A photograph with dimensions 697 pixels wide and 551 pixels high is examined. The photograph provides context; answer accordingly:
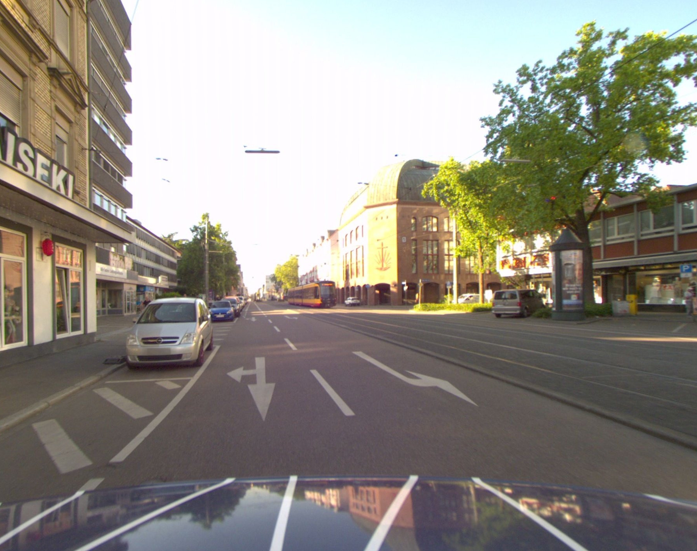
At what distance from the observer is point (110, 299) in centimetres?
2875

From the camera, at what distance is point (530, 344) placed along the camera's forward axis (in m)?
11.7

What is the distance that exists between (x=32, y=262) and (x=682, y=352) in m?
17.7

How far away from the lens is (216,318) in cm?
2289

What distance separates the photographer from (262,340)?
1324cm

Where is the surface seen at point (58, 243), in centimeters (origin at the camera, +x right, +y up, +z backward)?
(-848, 96, -927)

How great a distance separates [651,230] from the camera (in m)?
28.1

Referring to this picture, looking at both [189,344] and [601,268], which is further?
[601,268]

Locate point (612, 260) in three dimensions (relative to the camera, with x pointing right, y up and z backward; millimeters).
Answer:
(19589, 980, -30627)

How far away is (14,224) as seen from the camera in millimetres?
7453

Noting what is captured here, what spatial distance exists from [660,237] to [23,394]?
1360 inches

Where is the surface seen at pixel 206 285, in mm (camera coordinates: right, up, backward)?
(-21160, -1445, -49951)

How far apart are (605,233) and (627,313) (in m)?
8.58

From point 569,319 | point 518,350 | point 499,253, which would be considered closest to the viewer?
point 518,350

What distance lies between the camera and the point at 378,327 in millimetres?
17654

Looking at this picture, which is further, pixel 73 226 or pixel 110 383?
pixel 73 226

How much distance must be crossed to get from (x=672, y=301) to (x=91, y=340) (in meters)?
36.8

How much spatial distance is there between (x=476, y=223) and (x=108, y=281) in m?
33.4

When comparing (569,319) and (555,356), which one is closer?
(555,356)

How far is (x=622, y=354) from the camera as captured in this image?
396 inches

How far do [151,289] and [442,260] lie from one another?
43468mm

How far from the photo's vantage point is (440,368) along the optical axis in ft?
26.5

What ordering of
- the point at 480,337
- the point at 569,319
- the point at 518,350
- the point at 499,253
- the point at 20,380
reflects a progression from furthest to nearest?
1. the point at 499,253
2. the point at 569,319
3. the point at 480,337
4. the point at 518,350
5. the point at 20,380
